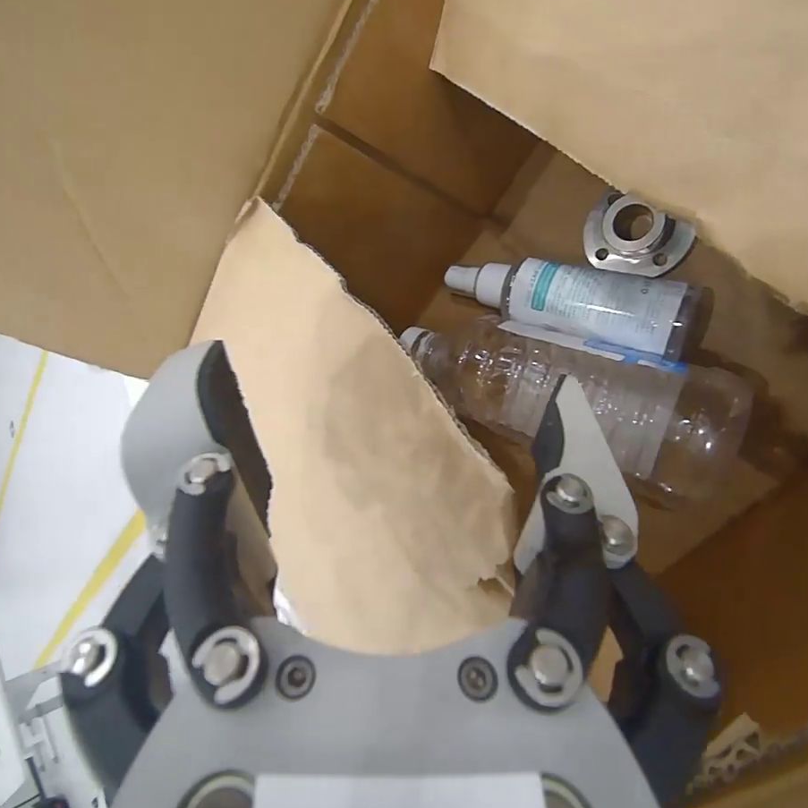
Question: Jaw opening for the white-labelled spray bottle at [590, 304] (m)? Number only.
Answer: 0.037

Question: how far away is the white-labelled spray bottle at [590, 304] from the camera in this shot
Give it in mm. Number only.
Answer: 219

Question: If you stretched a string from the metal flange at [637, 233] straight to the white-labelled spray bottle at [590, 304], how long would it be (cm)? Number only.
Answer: 5.7

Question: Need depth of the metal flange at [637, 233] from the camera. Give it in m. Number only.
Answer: 0.234

